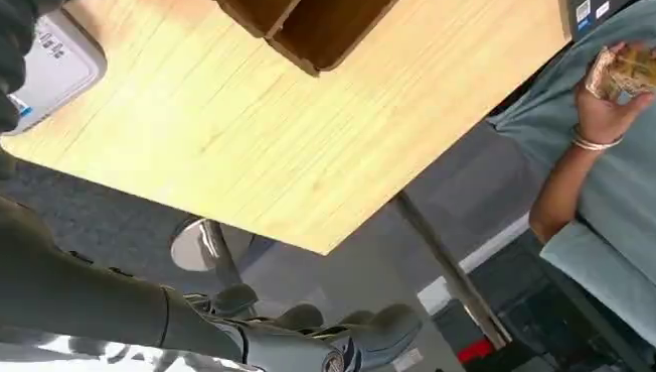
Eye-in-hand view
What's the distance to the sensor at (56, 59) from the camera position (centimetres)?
The camera is 25.2 centimetres from the sensor at (56, 59).
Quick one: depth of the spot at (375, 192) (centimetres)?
That's 58.2 centimetres.
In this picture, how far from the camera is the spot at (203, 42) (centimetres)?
Close to 32.0 centimetres.
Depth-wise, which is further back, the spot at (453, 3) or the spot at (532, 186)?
That's the spot at (532, 186).
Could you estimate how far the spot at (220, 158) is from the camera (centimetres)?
41.1 centimetres or so.
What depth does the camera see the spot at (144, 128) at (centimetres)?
The spot at (144, 128) sits about 34.6 centimetres away.
